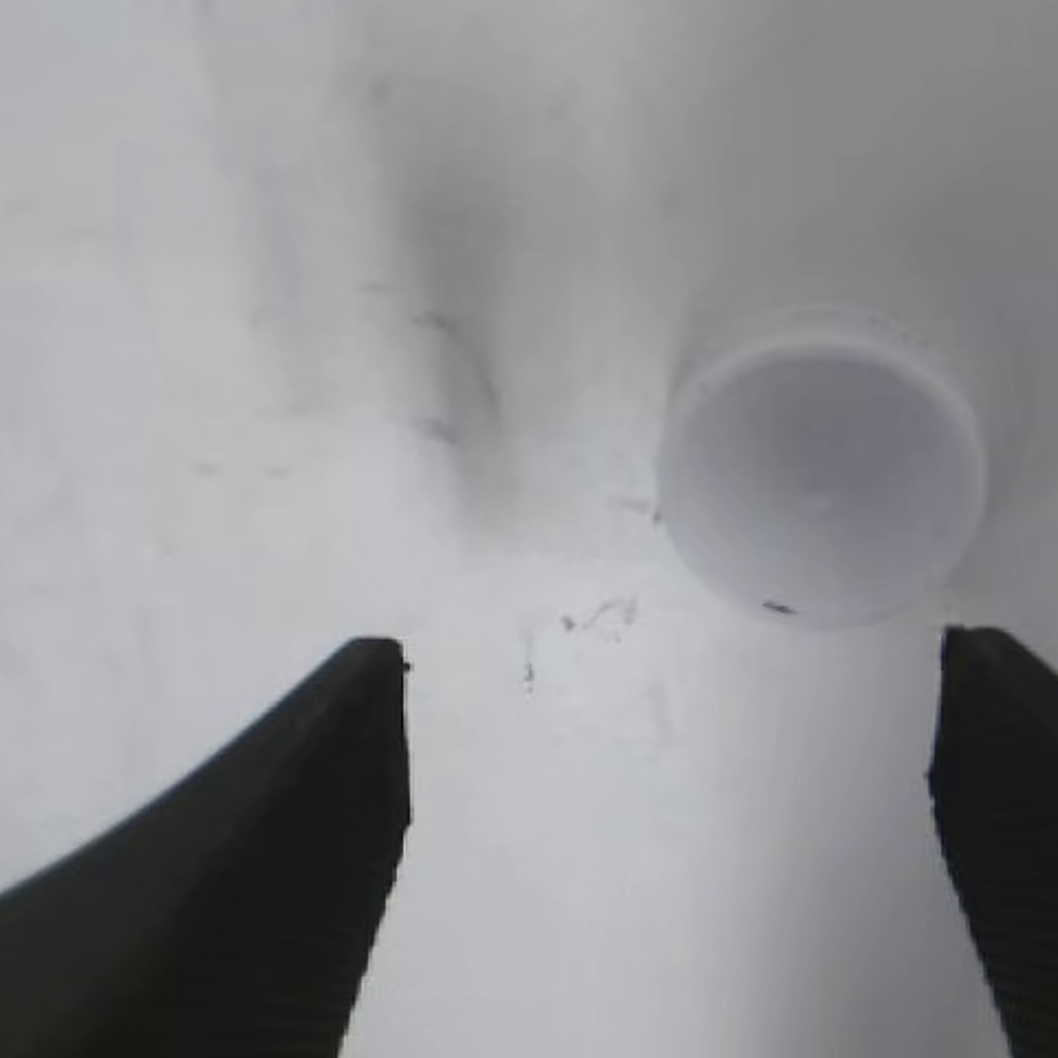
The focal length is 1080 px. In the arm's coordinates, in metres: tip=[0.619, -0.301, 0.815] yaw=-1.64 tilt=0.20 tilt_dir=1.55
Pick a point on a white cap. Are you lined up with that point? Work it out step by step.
White cap: at (823, 474)
Where the gripper would land: (709, 596)
Error right in the picture ≈ 0.014 m
Error up in the picture ≈ 0.021 m
Picture right, in the arm's axes = (cos(yaw), sin(yaw)) = (cos(-1.64), sin(-1.64)) = (-0.069, -0.998)
Picture up, in the arm's axes = (-sin(yaw), cos(yaw)) = (0.998, -0.069)
Move = error right · picture right + error up · picture up = 0.014 · (-0.069, -0.998) + 0.021 · (0.998, -0.069) = (0.020, -0.015) m
New position = tip + move = (0.619, -0.301) + (0.020, -0.015) = (0.639, -0.316) m
Distance to move = √(0.020² + (-0.015)²) = 0.025 m
Lined up (within 0.02 m)? 0.025 ≥ 0.02, so no
